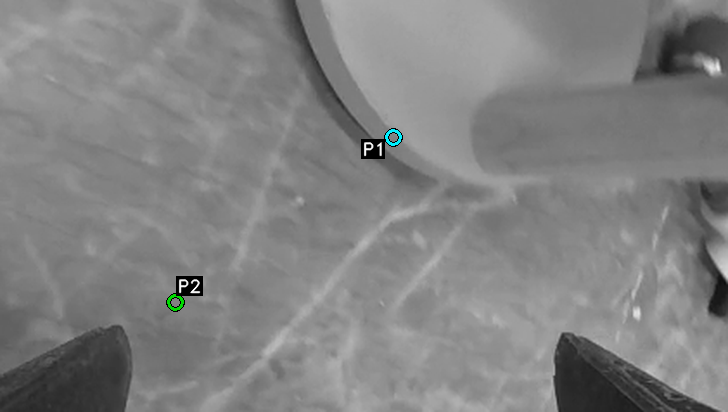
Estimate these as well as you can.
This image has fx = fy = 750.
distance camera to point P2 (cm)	25
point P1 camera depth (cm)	27
